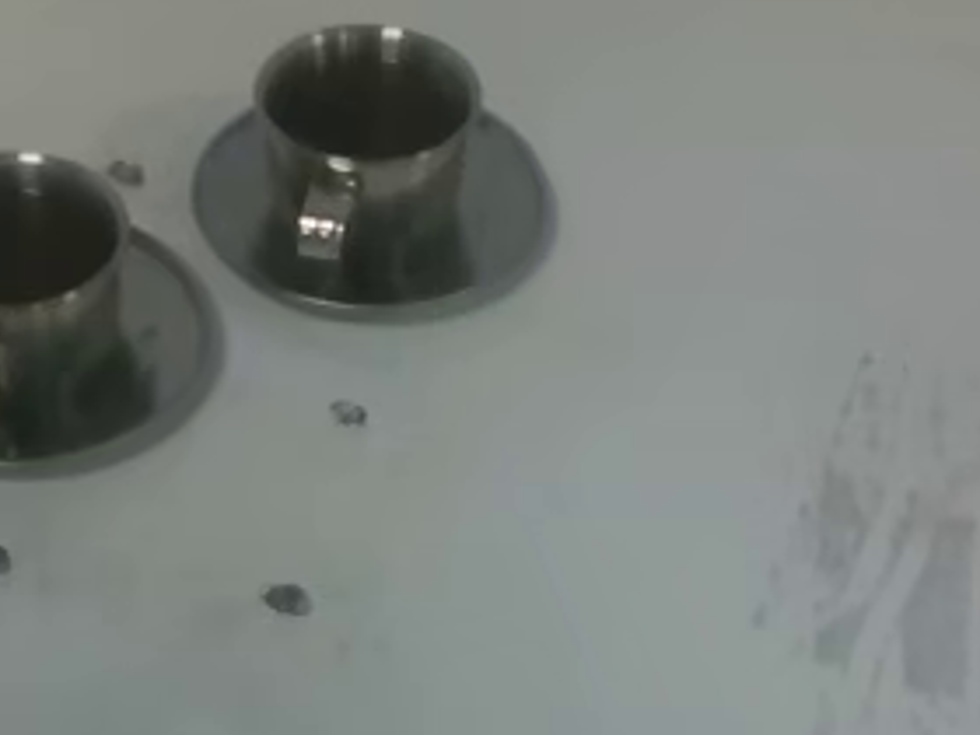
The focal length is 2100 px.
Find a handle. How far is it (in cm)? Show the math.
Pixel: (323, 215)
Opposite edges: (312, 260), (339, 173)
Size in pixels = √((339 - 312)² + (260 - 173)²) = 91 px
Real size ≈ 2.3 cm
Depth = focal length × real size / size in pixels = 2100 × 2.3 / 91 = 53.1 cm
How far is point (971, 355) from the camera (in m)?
0.528
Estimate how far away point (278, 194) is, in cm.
53.5
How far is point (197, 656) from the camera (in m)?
0.463
